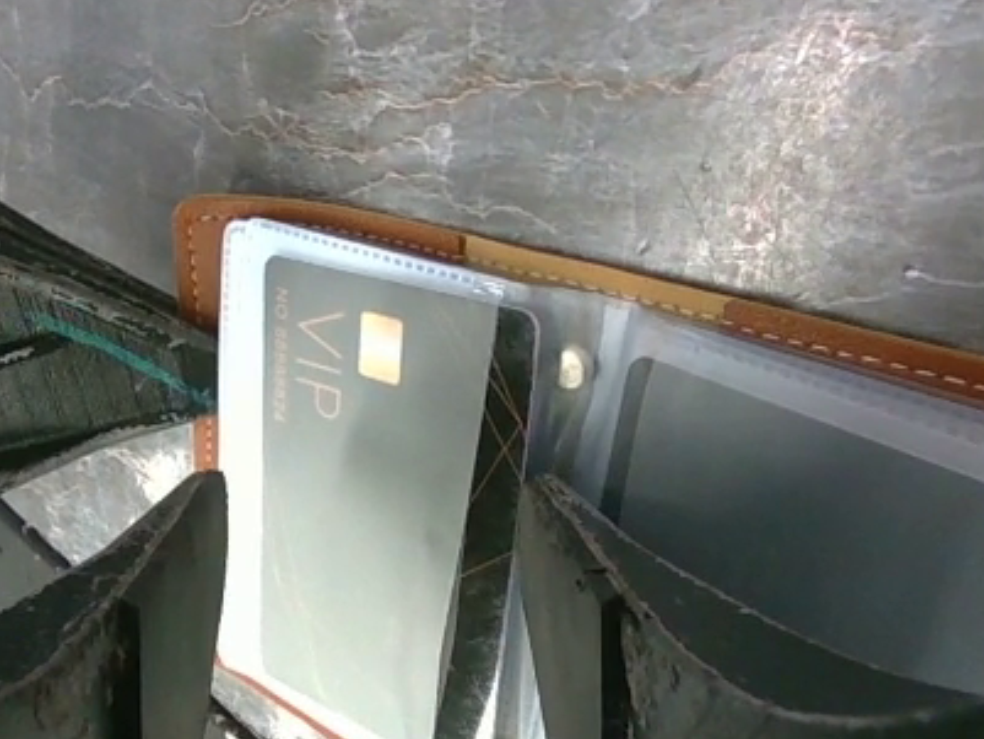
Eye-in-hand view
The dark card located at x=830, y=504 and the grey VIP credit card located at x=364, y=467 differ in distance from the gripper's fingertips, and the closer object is the grey VIP credit card.
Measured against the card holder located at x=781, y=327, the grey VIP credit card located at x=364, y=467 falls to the left in the image.
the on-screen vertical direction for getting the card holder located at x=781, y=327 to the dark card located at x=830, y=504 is down
